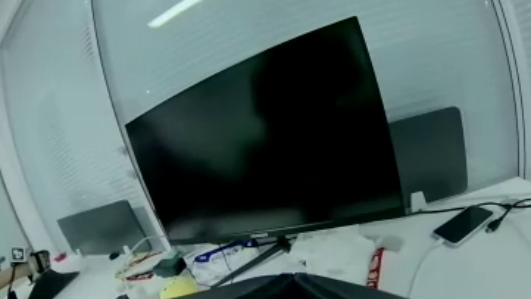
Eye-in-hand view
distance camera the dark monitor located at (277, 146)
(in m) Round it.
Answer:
about 0.42 m
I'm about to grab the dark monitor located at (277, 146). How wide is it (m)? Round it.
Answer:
about 0.36 m
